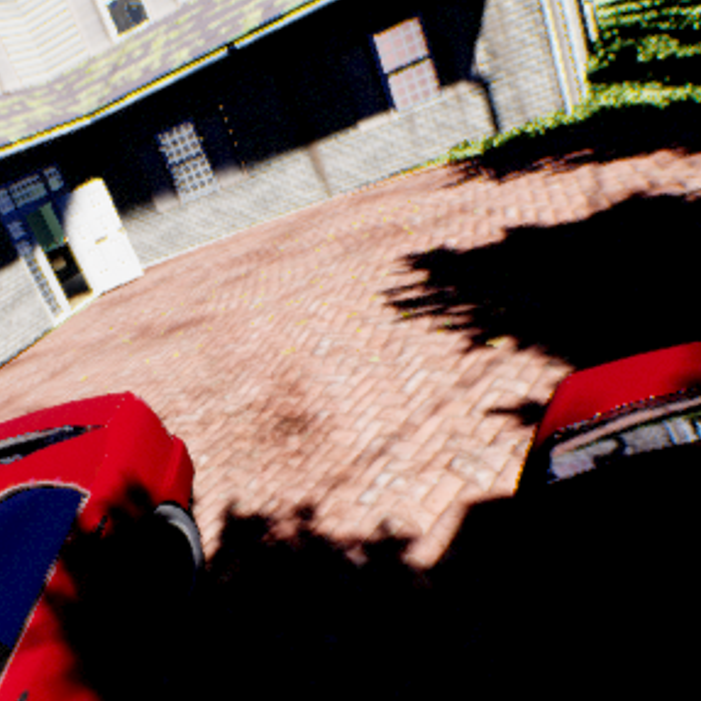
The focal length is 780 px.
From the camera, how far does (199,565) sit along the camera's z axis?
4.88 metres

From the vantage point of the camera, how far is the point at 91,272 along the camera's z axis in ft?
55.8

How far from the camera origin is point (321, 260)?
11.0 meters

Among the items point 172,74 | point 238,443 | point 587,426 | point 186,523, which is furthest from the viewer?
point 172,74

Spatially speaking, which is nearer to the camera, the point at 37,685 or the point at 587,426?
the point at 587,426

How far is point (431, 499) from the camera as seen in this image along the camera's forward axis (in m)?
4.99

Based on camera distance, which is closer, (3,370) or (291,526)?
(291,526)

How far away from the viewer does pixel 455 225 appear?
989 centimetres

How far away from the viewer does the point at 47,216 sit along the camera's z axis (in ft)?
100

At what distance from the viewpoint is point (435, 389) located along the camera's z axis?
239 inches

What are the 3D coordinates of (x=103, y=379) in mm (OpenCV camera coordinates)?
(-3026, 367, 9221)

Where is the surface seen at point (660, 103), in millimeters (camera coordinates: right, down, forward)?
(4499, -3596, 13276)

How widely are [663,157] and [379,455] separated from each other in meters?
5.56

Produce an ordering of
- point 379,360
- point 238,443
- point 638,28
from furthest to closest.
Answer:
1. point 638,28
2. point 379,360
3. point 238,443

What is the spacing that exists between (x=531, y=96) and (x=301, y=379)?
33.8 feet

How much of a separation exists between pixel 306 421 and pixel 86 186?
1222 centimetres

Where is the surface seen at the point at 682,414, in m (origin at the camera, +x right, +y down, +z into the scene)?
(1.06, 0.23, 2.79)

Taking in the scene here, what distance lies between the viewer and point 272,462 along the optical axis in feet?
19.2

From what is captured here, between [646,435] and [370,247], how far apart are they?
26.2ft

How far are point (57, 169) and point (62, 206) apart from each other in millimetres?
937

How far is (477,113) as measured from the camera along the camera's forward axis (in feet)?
51.5

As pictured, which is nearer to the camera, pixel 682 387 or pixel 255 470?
pixel 682 387

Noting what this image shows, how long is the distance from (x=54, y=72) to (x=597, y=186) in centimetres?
1299
